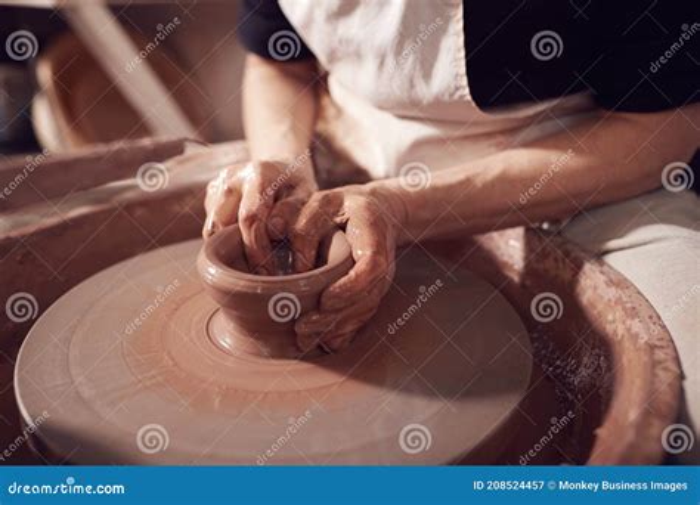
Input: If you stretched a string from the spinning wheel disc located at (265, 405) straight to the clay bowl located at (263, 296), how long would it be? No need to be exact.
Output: Taking depth into account, the spinning wheel disc located at (265, 405) and the clay bowl located at (263, 296) are 68 mm apart.
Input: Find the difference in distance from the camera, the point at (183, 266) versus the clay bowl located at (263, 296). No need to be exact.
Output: The additional distance from the camera to the point at (183, 266), beyond the clay bowl located at (263, 296), is 154 mm.
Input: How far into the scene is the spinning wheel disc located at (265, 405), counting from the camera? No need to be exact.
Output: Looking through the camera, the spinning wheel disc located at (265, 405) is about 658 mm away.
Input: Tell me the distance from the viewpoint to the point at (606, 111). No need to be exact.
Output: The z-distance from the camera to the point at (606, 111) is 796 mm.
